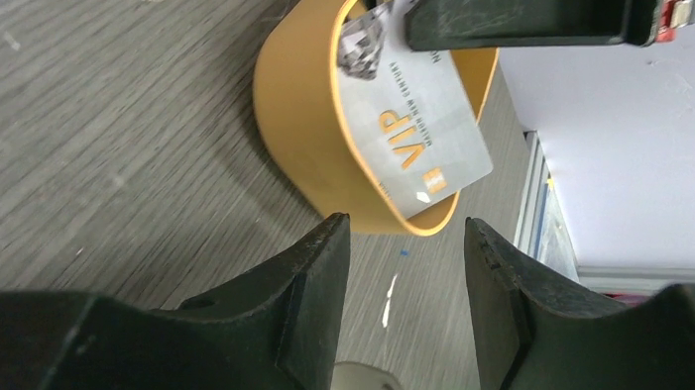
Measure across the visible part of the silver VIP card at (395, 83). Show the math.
Actual size ≈ 8.0 cm
Edge pixels: (365, 15), (445, 196)
Size in the image = √((445 − 365)² + (196 − 15)²) = 198 px
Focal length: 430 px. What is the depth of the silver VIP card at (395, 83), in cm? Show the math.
Depth = focal length × actual size / size in the image = 430 × 8.0 / 198 = 17.4 cm
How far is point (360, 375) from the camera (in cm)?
16.6
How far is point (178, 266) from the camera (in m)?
0.128
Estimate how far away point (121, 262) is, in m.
0.114
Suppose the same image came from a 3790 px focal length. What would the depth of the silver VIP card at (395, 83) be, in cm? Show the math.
Depth = focal length × actual size / size in the image = 3790 × 8.0 / 198 = 153.1 cm
